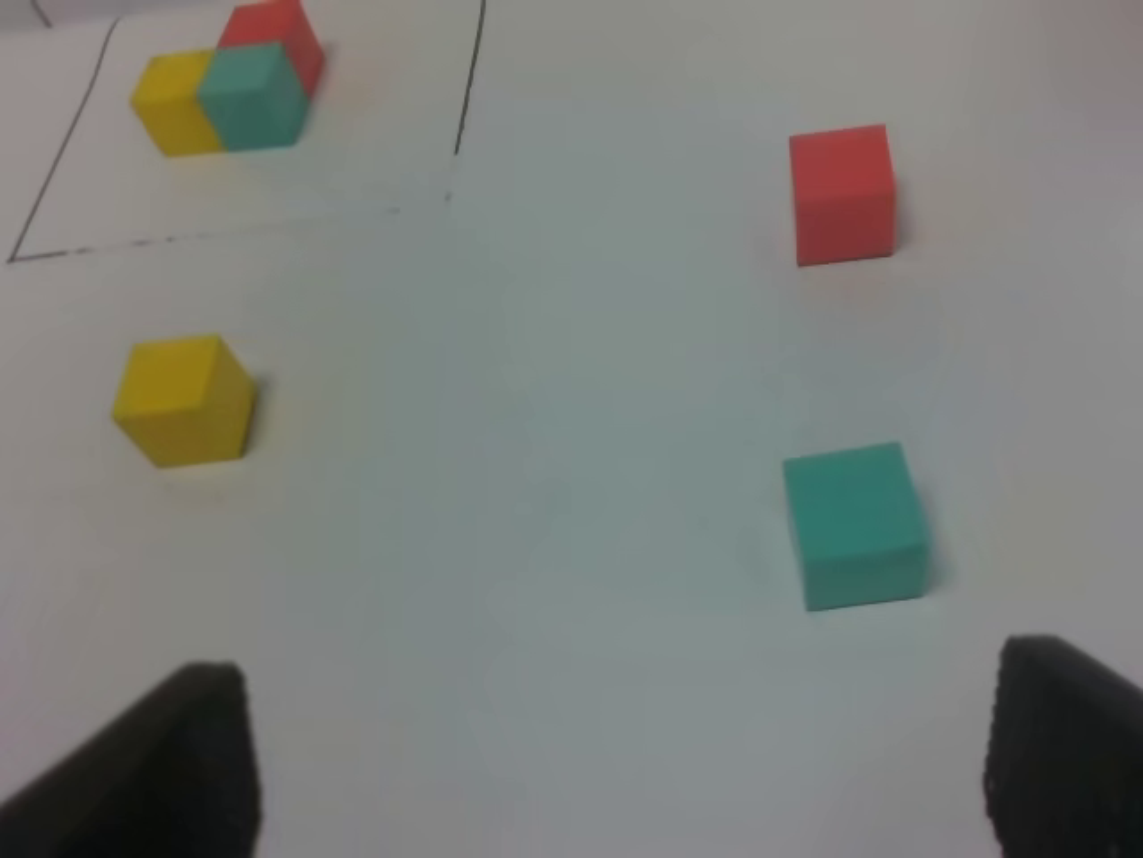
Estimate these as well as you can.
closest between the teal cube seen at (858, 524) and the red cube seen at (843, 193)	teal cube
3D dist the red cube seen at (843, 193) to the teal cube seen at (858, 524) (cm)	16
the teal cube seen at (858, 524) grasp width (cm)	4
